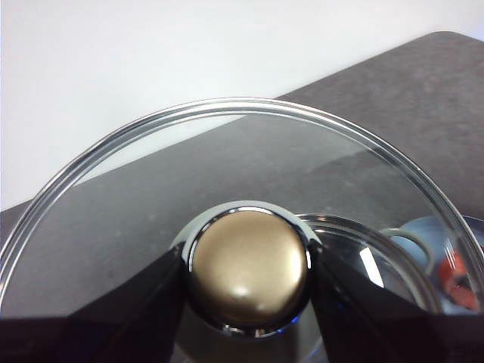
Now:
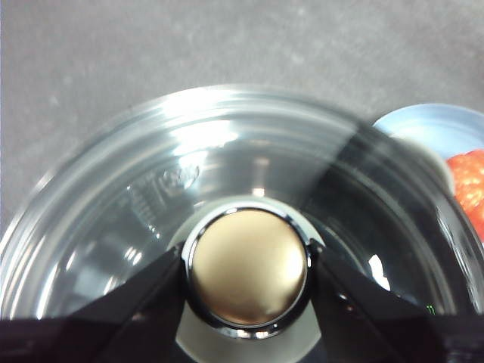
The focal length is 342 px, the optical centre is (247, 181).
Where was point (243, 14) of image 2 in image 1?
[313, 155]
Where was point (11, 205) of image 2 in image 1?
hidden
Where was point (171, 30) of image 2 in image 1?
[265, 165]
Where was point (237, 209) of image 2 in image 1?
moved
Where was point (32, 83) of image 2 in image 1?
[181, 196]
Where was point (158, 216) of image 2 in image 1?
hidden
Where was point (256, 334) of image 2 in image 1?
moved
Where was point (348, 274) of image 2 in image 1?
on the gripper
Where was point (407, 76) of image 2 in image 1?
hidden
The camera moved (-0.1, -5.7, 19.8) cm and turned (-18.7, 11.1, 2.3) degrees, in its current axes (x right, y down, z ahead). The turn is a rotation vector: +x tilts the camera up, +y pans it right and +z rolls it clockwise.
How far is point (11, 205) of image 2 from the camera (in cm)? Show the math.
Match in image 1: hidden, so can't triangulate
Depth ~ 34.2 cm
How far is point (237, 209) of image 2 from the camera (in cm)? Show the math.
Match in image 1: it moved, so can't triangulate
Depth ~ 11.6 cm
